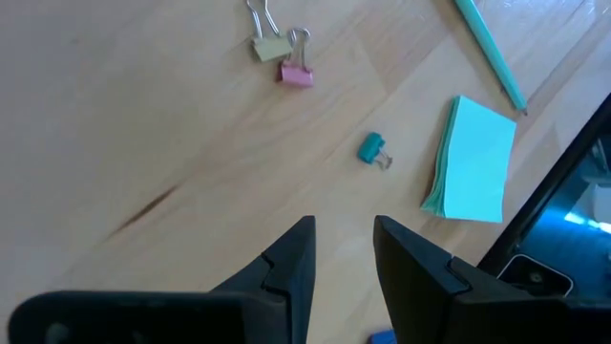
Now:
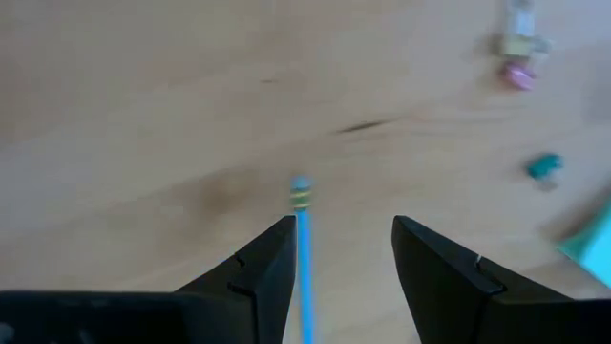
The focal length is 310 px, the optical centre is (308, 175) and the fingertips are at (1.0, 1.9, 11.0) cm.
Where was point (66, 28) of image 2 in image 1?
out of view
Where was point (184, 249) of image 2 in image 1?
out of view
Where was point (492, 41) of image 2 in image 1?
[249, 48]
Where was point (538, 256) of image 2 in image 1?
[413, 224]
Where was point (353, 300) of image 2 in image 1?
out of view
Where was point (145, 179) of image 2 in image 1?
out of view
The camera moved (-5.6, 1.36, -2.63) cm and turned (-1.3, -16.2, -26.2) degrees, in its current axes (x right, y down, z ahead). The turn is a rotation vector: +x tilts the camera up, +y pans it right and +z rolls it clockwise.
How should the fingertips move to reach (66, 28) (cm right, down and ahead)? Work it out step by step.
Match in image 1: out of view, so can't triangulate
Depth by eye ≈ 13.4 cm
Right of the camera = (x − centre x) × depth / focal length = (66 − 308) × 13.4 / 310 = -10.5 cm
Down from the camera = (y − centre y) × depth / focal length = (28 − 175) × 13.4 / 310 = -6.4 cm
From the fingertips = (right, down, depth) − fingertips = (-10.5, -6.4, 13.4) − (1.0, 1.9, 11.0) = (-11.5, -8.3, 2.4) cm
Would the fingertips close on that exact spot? no
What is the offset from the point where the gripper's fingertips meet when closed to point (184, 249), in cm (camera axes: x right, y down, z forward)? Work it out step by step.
Match in image 1: out of view, so can't triangulate
Depth by eye ≈ 18.5 cm
Right of the camera = (x − centre x) × depth / focal length = (184 − 308) × 18.5 / 310 = -7.4 cm
Down from the camera = (y − centre y) × depth / focal length = (249 − 175) × 18.5 / 310 = 4.4 cm
From the fingertips = (right, down, depth) − fingertips = (-7.4, 4.4, 18.5) − (1.0, 1.9, 11.0) = (-8.4, 2.5, 7.5) cm
Would the fingertips close on that exact spot? no
